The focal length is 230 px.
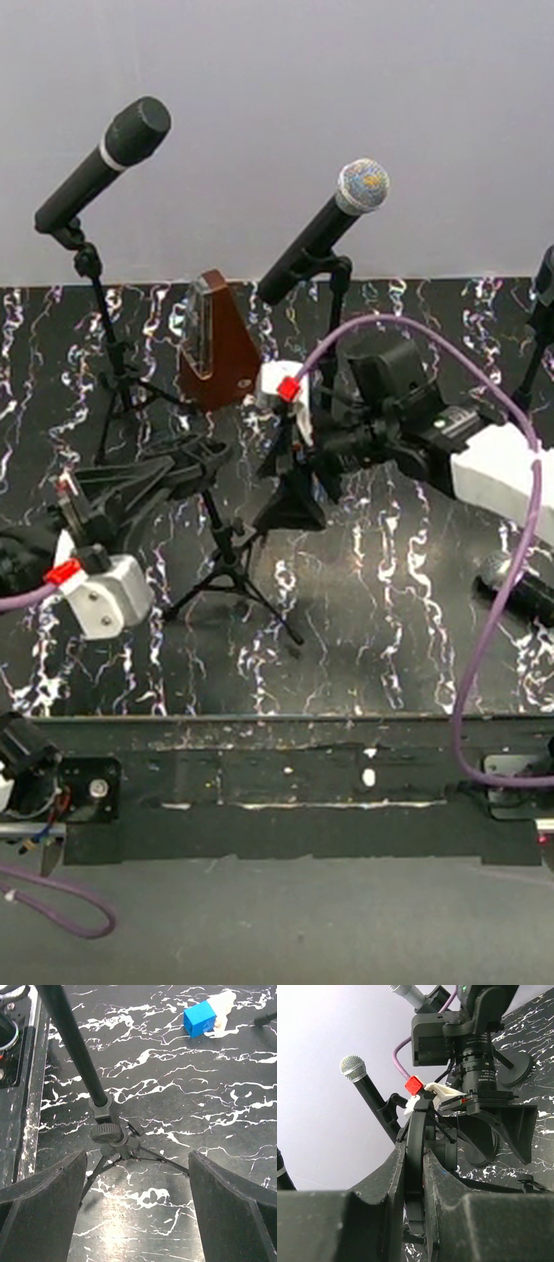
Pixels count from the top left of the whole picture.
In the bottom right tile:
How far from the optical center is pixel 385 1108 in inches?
19.38

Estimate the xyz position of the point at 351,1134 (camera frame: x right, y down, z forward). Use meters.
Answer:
(-0.214, 0.036, 0.755)

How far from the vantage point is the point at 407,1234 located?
50.8 cm

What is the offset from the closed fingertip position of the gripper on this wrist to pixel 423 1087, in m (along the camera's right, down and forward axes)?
(0.011, -0.064, 0.133)

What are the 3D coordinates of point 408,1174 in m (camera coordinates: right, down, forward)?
(-0.004, 0.027, 0.122)

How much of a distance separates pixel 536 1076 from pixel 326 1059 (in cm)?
63.2

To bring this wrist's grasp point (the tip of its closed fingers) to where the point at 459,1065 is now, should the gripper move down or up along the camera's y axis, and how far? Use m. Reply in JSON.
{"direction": "up", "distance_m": 0.103}

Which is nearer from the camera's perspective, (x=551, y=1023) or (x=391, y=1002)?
(x=551, y=1023)

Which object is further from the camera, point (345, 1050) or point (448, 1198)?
point (345, 1050)

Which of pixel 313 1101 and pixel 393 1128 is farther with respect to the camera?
pixel 313 1101

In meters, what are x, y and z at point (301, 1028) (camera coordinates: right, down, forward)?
(-0.357, -0.298, 0.707)

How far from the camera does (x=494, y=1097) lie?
0.294 meters

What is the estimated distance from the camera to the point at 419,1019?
30.9 centimetres

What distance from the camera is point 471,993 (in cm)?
26.3

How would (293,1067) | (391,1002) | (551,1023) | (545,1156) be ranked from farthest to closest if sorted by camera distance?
(391,1002)
(293,1067)
(551,1023)
(545,1156)

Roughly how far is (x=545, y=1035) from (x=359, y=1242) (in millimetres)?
733

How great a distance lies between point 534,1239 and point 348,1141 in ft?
2.485

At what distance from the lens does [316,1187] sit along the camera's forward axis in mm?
685

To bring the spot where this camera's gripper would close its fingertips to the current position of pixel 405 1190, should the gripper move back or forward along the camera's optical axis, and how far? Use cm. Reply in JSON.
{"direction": "back", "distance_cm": 2.9}

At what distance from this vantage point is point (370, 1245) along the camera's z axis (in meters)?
0.050

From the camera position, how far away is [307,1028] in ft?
2.350

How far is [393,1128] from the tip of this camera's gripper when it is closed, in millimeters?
366

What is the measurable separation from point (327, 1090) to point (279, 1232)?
2.490ft

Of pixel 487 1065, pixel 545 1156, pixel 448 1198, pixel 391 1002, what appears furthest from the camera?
pixel 391 1002

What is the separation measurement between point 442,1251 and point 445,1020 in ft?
0.992

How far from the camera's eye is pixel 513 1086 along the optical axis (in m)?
0.637

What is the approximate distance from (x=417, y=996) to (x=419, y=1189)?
1.667 ft
